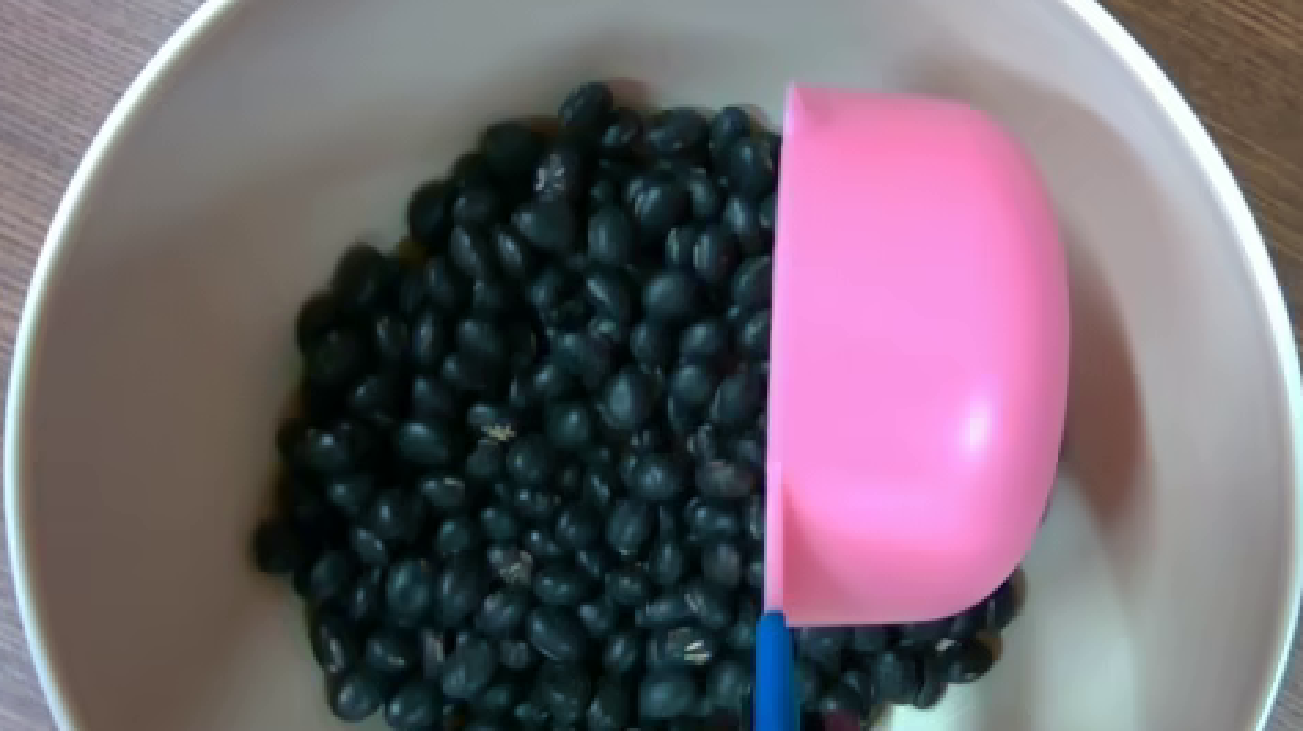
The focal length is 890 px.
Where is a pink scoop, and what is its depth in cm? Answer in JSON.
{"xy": [919, 336], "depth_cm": 10.6}
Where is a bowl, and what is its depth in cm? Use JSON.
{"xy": [375, 42], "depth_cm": 13.0}
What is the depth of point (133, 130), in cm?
11.4
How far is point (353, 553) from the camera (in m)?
0.158
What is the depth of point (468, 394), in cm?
16.1
